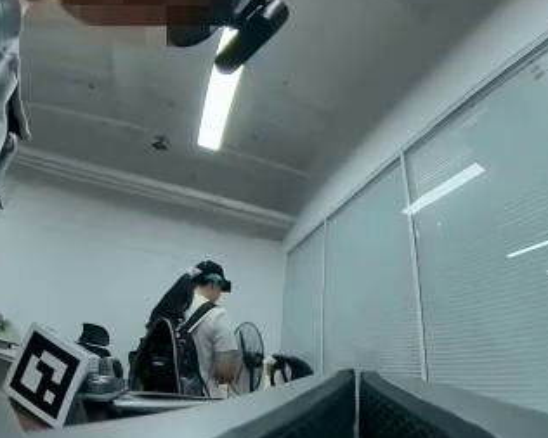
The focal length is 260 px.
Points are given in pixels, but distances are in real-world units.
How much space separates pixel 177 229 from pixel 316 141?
2307mm

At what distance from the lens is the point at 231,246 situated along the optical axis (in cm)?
389.7

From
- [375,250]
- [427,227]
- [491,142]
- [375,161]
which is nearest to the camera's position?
[491,142]

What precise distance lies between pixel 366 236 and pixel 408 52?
1731 millimetres

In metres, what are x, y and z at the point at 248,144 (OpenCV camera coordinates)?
(-0.382, -1.070, 3.845)

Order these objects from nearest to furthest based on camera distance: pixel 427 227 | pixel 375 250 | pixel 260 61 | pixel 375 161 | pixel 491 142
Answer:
pixel 491 142 → pixel 427 227 → pixel 375 250 → pixel 375 161 → pixel 260 61

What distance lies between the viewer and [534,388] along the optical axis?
501 mm

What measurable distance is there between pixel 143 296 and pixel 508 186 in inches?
153.33

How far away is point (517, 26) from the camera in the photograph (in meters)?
0.89

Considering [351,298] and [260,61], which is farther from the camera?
[260,61]

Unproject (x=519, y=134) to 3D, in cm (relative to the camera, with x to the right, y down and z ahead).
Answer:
(108.2, -43.3, 83.4)

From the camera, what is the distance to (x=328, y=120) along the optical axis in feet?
10.40

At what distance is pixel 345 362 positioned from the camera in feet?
5.75

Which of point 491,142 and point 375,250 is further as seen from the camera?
point 375,250

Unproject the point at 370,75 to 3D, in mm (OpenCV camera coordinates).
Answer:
(946, -1578, 2512)

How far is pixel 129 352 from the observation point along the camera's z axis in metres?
3.01

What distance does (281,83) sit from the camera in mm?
2916

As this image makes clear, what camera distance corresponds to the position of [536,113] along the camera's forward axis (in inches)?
29.62

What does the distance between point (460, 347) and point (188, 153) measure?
4.16 metres

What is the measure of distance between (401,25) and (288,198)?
2884 mm

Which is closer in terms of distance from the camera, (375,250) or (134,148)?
(375,250)

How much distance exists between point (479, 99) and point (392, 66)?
51.64 inches

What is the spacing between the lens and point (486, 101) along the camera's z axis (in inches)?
41.67
